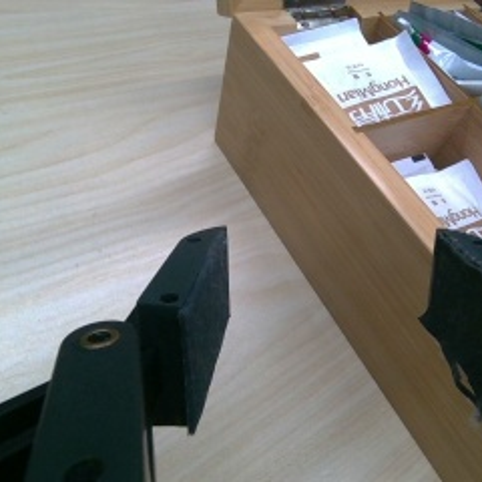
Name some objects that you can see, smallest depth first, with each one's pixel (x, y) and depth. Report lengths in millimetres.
1. white paper packet: [420, 163]; 198 mm
2. white paper packet: [388, 79]; 200 mm

